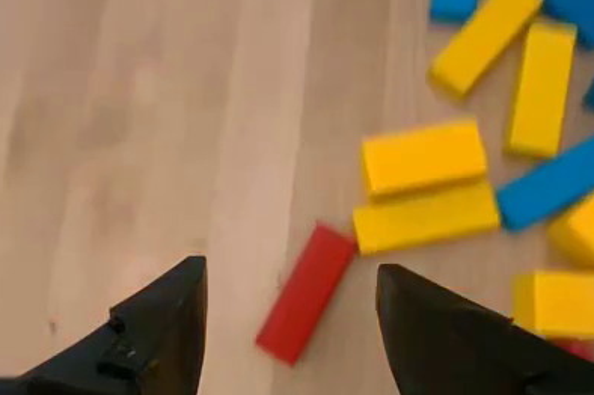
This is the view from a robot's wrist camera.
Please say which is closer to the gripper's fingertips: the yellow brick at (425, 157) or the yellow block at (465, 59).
The yellow brick.
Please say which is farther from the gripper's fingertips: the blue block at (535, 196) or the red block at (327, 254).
The blue block.
